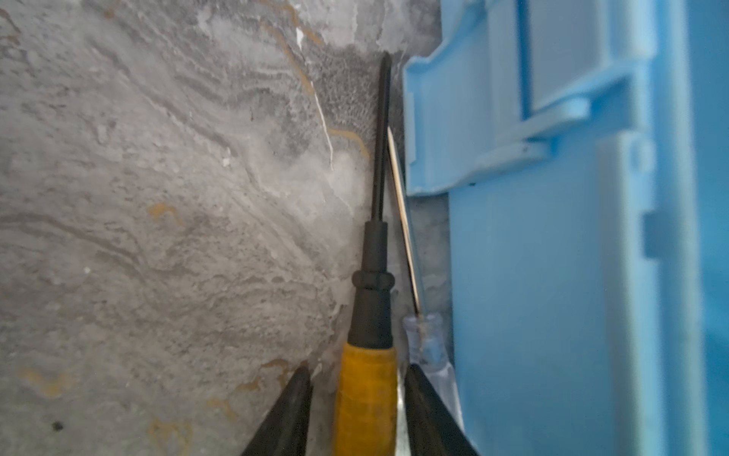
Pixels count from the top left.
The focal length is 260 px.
Q: What is the distance between the camera and the spot at [277, 57]?
[A] 10 cm [B] 32 cm [C] 18 cm [D] 6 cm
A: [A] 10 cm
Q: what is distance between the spot at [244, 106] and the spot at [253, 397]
[A] 4 cm [B] 7 cm [C] 10 cm [D] 16 cm
A: [C] 10 cm
Q: How do the spot at [209, 47] and the spot at [588, 121] compare, which is closer to the camera?
[A] the spot at [209, 47] [B] the spot at [588, 121]
A: [B] the spot at [588, 121]
Q: Check whether the distance from the camera to the spot at [244, 106] is below 5.9 cm.
[A] No [B] Yes
A: [A] No
Q: Is the camera more than 20 cm away from the spot at [251, 95]?
[A] Yes [B] No
A: [B] No
Q: Tell me the distance from the viewpoint to the spot at [253, 397].
[A] 19 cm [B] 5 cm [C] 10 cm
A: [C] 10 cm
